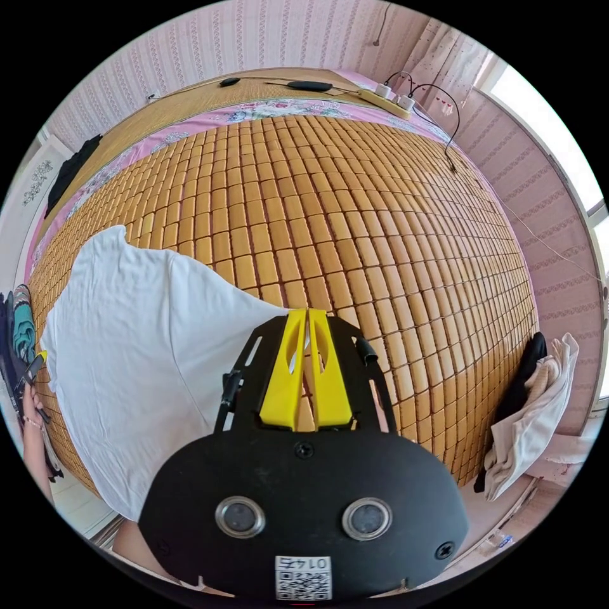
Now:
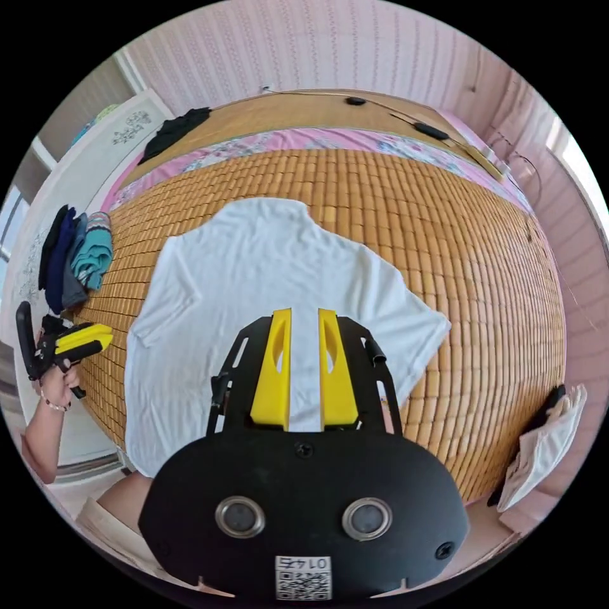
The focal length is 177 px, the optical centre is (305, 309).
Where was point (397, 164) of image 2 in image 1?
[248, 129]
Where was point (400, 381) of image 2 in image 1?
hidden
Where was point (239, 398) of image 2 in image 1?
on the gripper
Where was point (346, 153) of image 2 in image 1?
[190, 140]
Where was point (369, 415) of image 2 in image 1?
on the gripper
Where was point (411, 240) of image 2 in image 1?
[241, 214]
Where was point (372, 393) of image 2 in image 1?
on the gripper
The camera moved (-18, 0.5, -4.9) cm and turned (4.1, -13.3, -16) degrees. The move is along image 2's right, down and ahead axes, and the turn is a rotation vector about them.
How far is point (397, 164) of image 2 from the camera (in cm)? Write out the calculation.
Match in image 1: (248, 129)
Lens distortion: too large to triangulate
Depth ≈ 31.1 cm
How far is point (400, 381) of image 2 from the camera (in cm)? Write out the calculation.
Match in image 1: hidden, so can't triangulate
Depth ≈ 20.9 cm
